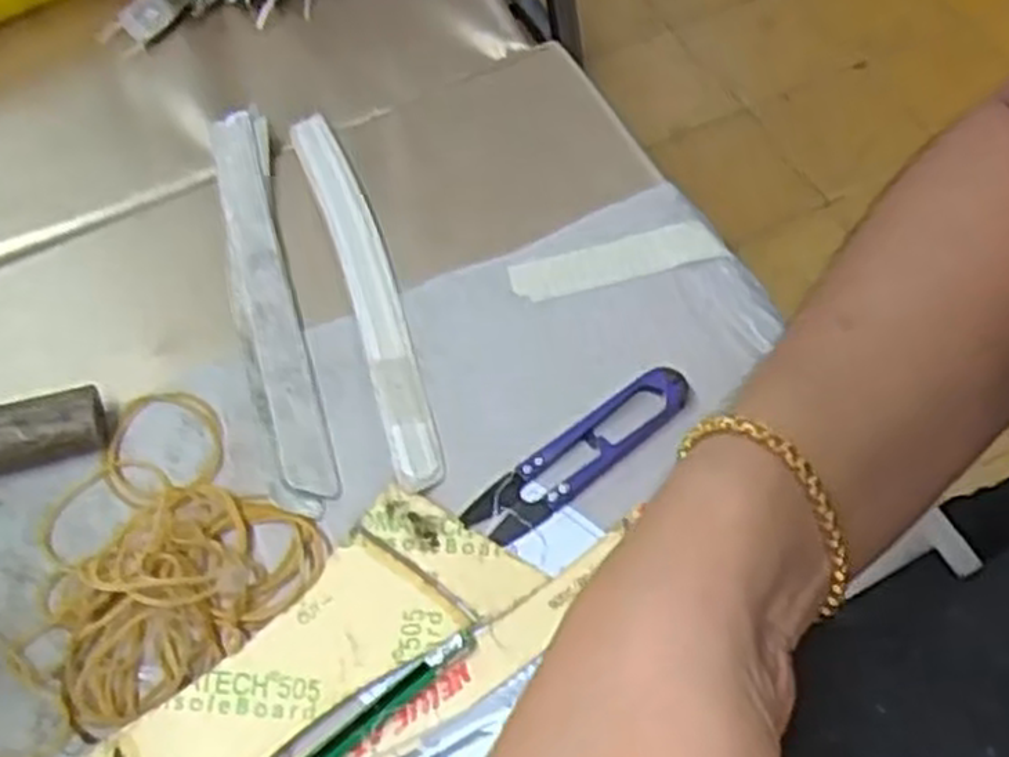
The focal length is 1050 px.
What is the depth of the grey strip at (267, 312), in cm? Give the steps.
Edges: (228, 113), (310, 516)
Actual size: about 16.7 cm
Size in the image = sqrt((310 - 228)^2 + (516 - 113)^2) = 411 px
Depth = focal length * actual size / size in the image = 1050 * 16.7 / 411 = 42.7 cm
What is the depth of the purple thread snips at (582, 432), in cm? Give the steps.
Edges: (469, 527), (682, 374)
Actual size: about 9.5 cm
Size in the image = sqrt((682 - 469)^2 + (527 - 374)^2) = 262 px
Depth = focal length * actual size / size in the image = 1050 * 9.5 / 262 = 38.1 cm
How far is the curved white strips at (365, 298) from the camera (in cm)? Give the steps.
Edges: (315, 114), (429, 487)
Actual size: about 15.8 cm
Size in the image = sqrt((429 - 315)^2 + (487 - 114)^2) = 390 px
Depth = focal length * actual size / size in the image = 1050 * 15.8 / 390 = 42.5 cm
